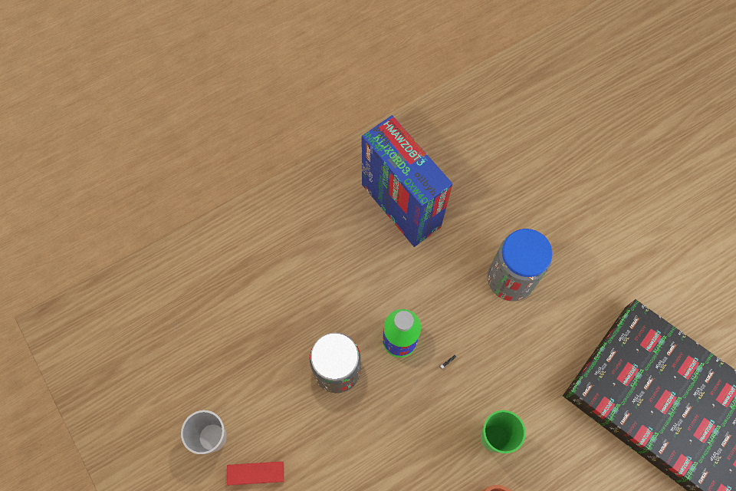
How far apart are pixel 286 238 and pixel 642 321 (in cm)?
64.1

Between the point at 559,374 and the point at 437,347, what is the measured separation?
0.704 ft

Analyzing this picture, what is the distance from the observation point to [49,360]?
130.7 cm

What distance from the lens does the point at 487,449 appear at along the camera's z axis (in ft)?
4.131

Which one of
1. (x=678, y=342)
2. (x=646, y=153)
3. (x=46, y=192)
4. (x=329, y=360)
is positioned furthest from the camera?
(x=46, y=192)

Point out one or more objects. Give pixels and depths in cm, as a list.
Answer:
- block (255,473): 123.0 cm

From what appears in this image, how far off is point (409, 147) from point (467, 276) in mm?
276

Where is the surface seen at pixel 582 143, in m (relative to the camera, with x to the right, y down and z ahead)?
(0.414, -0.198, 1.457)

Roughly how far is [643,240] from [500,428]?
44.3 cm

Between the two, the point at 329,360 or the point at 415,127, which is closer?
the point at 329,360

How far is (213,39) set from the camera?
8.418 ft

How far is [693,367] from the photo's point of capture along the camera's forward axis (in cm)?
125.4

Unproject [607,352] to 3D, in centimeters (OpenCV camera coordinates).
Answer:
(40.1, 17.9, 126.2)

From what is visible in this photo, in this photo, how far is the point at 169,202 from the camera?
2.361 meters

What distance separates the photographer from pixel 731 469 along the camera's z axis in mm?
1199

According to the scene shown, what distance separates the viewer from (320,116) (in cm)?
246.7

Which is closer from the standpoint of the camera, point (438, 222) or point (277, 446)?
point (277, 446)

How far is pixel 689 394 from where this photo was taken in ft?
4.064
